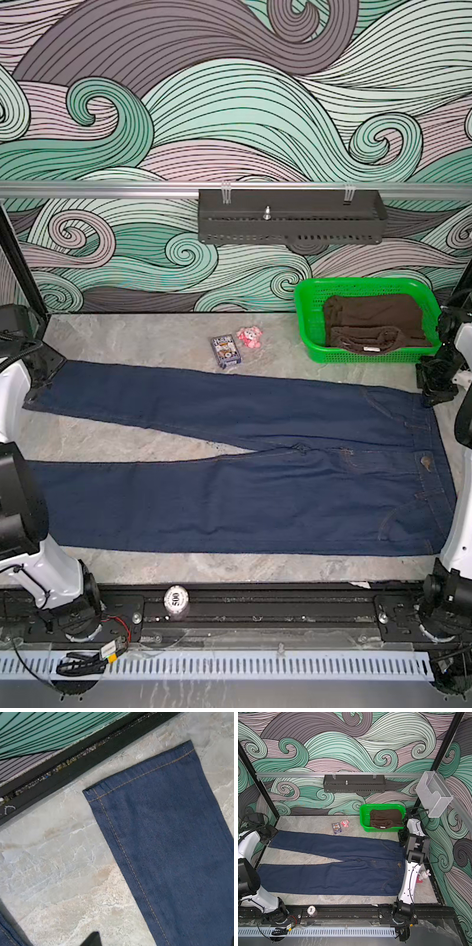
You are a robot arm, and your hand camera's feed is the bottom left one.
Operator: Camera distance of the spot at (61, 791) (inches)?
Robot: 10.1 inches
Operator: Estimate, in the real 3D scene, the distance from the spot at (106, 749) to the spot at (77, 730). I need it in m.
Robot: 0.047 meters
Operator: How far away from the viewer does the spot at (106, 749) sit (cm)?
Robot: 31.3 centimeters
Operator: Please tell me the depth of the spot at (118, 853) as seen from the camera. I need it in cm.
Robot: 25.8 centimeters
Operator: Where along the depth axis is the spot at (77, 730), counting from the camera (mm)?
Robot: 284 millimeters
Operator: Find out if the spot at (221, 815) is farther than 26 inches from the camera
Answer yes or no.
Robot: No
